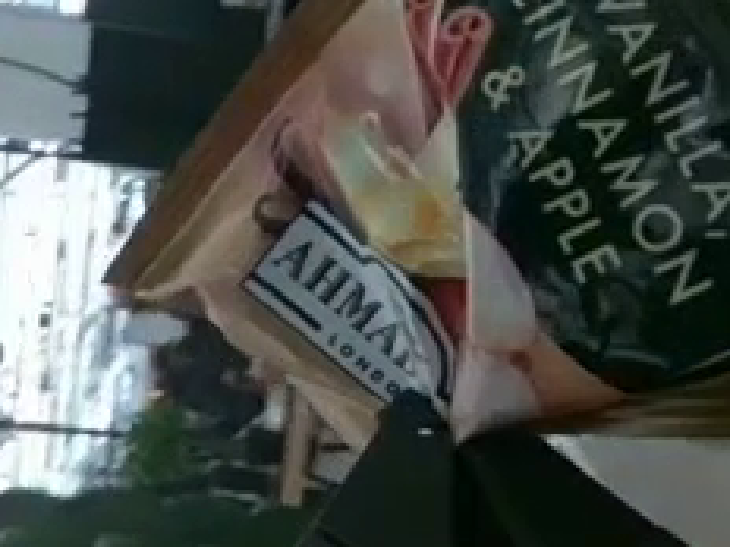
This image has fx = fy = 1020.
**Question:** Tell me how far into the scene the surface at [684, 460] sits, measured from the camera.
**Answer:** About 0.351 m

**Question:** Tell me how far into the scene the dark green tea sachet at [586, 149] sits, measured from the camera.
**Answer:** About 0.095 m

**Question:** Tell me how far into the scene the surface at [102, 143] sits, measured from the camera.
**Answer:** About 3.307 m

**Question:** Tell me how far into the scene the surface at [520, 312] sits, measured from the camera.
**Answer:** About 0.098 m

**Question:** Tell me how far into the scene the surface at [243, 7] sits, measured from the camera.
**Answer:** About 3.152 m

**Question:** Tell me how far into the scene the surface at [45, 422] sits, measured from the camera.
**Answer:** About 3.834 m

